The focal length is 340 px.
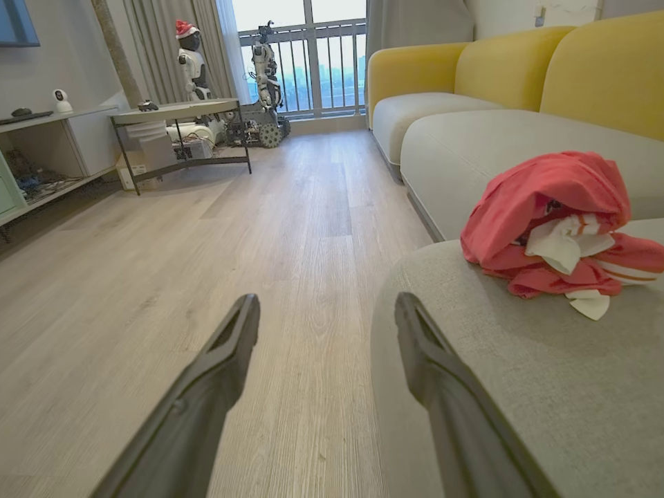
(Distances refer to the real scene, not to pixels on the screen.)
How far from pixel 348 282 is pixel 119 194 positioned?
6.082 ft

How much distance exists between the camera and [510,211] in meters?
0.300

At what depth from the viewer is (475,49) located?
2.217 meters

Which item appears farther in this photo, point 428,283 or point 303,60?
point 303,60

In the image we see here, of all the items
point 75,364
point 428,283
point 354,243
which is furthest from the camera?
point 354,243

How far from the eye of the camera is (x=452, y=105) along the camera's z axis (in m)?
1.737

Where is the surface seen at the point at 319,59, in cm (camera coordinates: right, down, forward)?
(-13.2, -196.6, 358.1)

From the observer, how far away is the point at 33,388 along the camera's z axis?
0.784 metres

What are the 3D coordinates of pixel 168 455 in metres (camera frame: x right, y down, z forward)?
(-0.032, 0.041, 0.067)

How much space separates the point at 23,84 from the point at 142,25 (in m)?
1.502

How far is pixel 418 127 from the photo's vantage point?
1463 millimetres

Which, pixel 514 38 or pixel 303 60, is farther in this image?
pixel 303 60

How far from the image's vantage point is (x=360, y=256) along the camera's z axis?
1.207m

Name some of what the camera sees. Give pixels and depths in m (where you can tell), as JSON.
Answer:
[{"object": "balcony window", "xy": [294, 72]}, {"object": "seat", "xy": [574, 387], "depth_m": 0.254}, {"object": "low table", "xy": [177, 114]}]

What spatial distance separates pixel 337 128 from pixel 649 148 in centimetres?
304.7

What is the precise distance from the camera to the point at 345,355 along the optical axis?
2.621 ft

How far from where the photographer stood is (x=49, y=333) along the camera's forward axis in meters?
0.971

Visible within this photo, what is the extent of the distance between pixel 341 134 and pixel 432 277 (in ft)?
10.364
